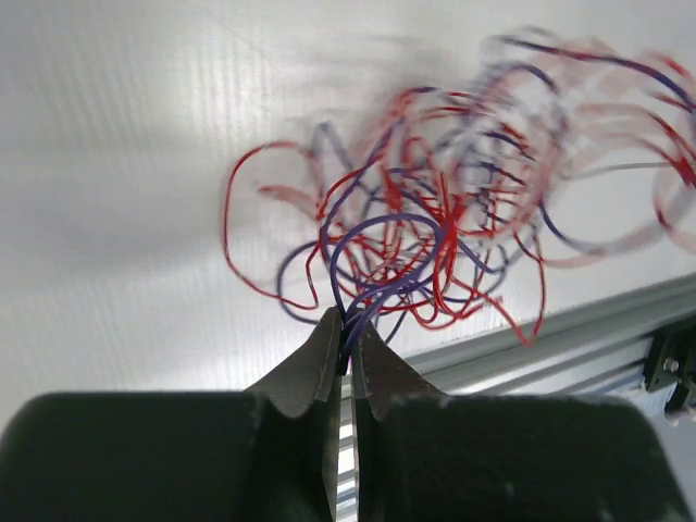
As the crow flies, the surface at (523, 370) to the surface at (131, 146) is 29.5 centimeters.
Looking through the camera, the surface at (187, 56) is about 15.6 centimeters away.
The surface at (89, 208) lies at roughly 16.1 centimeters from the camera.
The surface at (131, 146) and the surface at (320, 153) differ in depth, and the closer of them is the surface at (131, 146).
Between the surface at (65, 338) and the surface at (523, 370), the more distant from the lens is the surface at (523, 370).
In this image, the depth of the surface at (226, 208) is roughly 18.2 centimeters.
